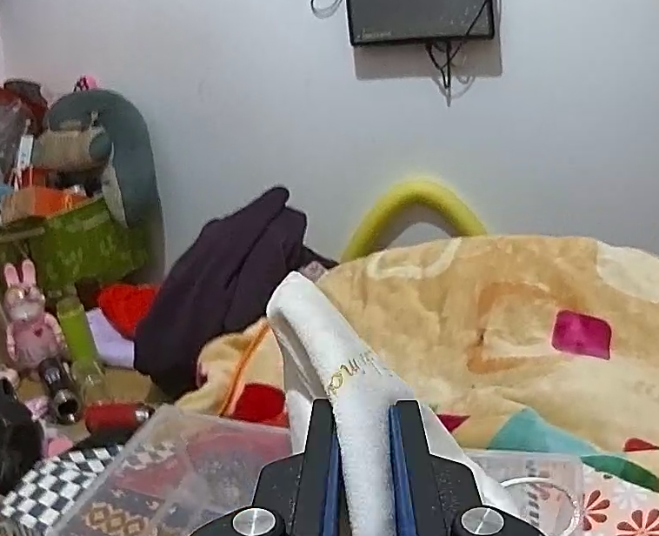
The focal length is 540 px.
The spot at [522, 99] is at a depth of 137.4 centimeters.
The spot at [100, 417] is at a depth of 85.4 centimeters.
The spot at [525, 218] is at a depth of 149.4 centimeters.
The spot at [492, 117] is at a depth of 141.8 centimeters.
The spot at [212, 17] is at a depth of 155.6 centimeters.
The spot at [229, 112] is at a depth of 165.9 centimeters.
